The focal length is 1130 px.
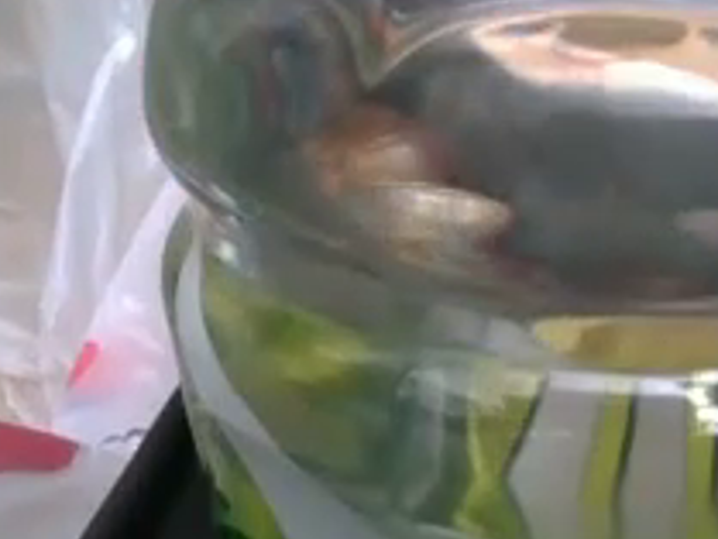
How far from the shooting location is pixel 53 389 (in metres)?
0.30

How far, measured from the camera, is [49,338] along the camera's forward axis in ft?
1.00

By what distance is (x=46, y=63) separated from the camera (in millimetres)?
333

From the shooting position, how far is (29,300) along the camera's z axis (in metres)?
0.32

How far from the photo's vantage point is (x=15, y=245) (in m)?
0.33

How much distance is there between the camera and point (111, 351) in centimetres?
28.7

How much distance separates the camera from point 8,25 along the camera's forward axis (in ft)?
1.09

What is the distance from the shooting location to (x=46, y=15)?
1.089ft

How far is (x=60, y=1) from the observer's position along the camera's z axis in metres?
0.33
